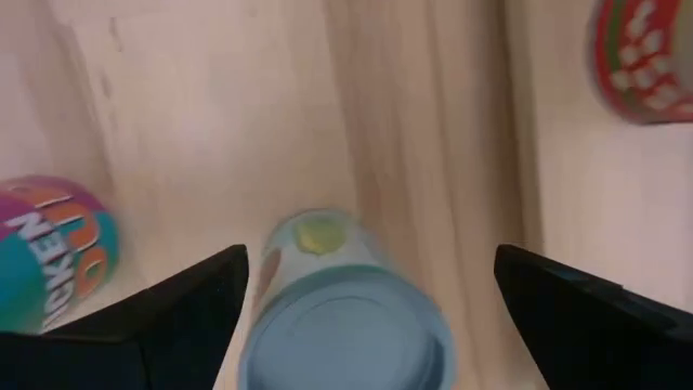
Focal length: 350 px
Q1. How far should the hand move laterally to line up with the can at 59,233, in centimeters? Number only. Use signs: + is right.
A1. -12.0

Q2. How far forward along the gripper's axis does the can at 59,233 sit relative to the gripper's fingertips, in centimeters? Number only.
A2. 2.2

